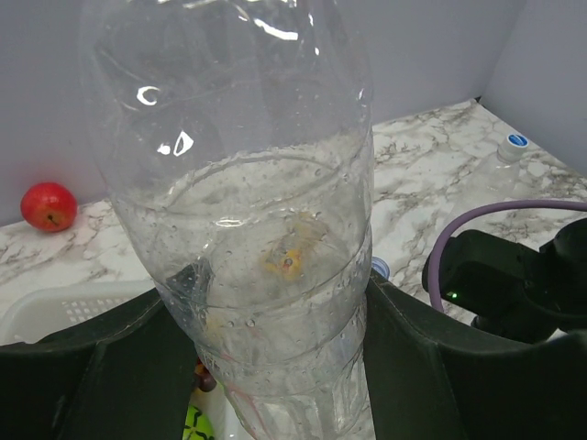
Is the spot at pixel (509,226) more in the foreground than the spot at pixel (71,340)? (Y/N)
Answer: N.
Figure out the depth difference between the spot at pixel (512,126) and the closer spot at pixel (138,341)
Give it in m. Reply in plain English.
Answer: That's about 0.839 m.
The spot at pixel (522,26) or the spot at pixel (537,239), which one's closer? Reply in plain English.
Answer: The spot at pixel (537,239) is closest.
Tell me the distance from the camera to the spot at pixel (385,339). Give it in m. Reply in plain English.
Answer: 0.095 m.
